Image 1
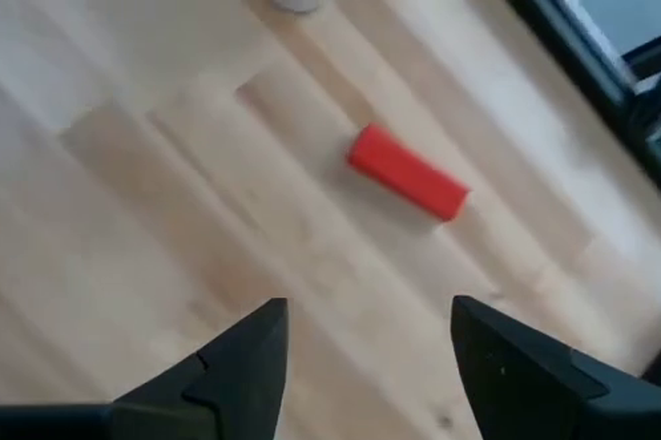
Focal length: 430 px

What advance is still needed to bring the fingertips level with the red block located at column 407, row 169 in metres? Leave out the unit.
0.173

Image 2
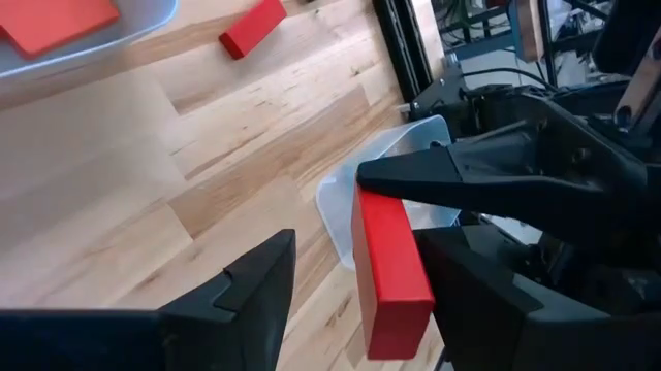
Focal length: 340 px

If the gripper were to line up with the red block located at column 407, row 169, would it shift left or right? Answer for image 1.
right

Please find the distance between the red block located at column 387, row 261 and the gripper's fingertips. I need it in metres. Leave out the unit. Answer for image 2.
0.012

